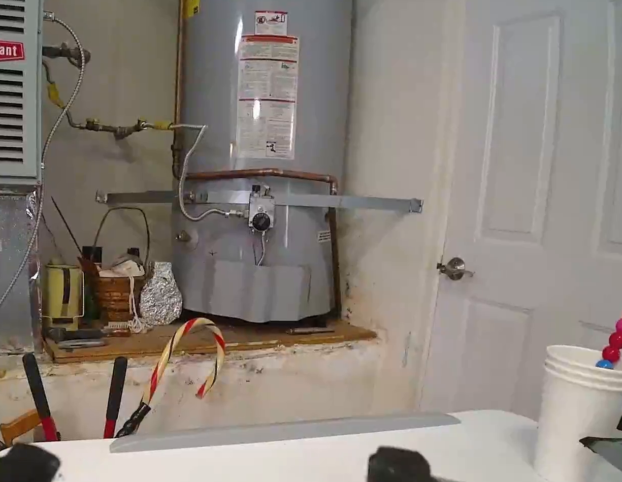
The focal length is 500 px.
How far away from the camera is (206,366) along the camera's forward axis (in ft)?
4.44

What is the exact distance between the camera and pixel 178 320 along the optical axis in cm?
170.6

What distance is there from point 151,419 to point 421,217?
1.07 metres

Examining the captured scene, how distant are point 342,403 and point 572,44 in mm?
1267

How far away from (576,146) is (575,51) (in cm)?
25.0

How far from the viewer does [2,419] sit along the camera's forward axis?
1.04m

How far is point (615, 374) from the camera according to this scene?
1.494 feet

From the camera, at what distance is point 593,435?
45.8cm

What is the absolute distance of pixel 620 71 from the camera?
125.5 cm

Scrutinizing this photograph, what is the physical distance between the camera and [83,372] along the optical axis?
1.16 m

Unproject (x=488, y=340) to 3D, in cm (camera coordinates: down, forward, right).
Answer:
(28.5, 151.6, 53.9)

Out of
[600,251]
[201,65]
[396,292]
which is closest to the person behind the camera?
[600,251]

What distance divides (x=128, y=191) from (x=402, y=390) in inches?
50.88

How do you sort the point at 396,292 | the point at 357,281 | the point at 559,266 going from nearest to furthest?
the point at 559,266 < the point at 396,292 < the point at 357,281

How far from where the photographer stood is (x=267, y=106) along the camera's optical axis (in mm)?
1639

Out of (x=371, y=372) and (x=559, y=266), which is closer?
(x=559, y=266)

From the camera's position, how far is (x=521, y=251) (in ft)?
4.78

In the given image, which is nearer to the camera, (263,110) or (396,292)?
(263,110)

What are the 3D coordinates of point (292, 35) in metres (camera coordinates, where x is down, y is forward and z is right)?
(-0.651, 1.641, -0.048)

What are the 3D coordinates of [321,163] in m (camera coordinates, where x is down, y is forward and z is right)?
(-0.266, 1.761, 0.044)

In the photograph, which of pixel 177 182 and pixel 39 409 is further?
pixel 177 182

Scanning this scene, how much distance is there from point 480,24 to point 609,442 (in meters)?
1.45

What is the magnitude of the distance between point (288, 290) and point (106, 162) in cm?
90.6
